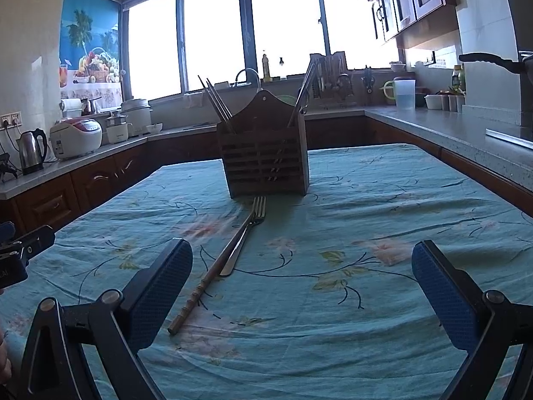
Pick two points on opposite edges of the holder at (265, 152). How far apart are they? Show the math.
True span ≈ 15.4 cm
Edges: (218, 145), (306, 141)
Apparent span = √((306 − 218)² + (145 − 141)²) = 88 px
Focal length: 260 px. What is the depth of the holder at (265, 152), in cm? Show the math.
Distance from the camera = focal length × true span / apparent span = 260 × 15.4 / 88 = 45.5 cm
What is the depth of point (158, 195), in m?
0.515
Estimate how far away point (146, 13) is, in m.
2.011
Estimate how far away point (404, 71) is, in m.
1.982
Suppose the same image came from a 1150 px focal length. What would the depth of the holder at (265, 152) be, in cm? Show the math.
Distance from the camera = focal length × true span / apparent span = 1150 × 15.4 / 88 = 201.2 cm
